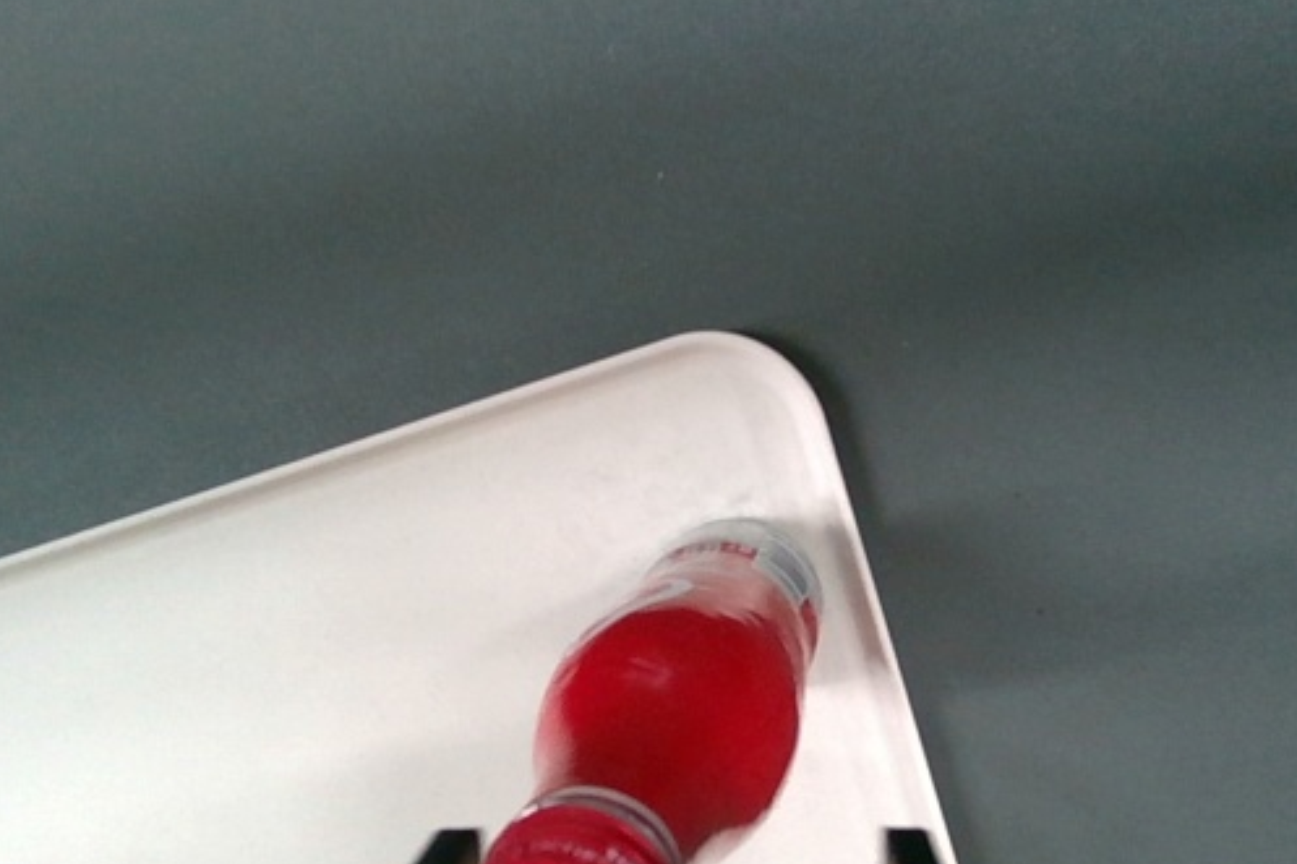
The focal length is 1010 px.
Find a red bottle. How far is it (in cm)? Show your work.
Location: (671, 711)
Endpoints: (538, 727), (736, 826)
Apparent size = sqrt((736 - 538)^2 + (826 - 727)^2) = 221 px
Real size ≈ 3.9 cm
Distance from the camera = focal length * real size / apparent size = 1010 * 3.9 / 221 = 17.8 cm
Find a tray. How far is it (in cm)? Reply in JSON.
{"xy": [183, 729], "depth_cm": 32.8}
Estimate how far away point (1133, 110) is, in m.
0.271
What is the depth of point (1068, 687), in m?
0.298
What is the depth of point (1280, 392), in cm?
27.9
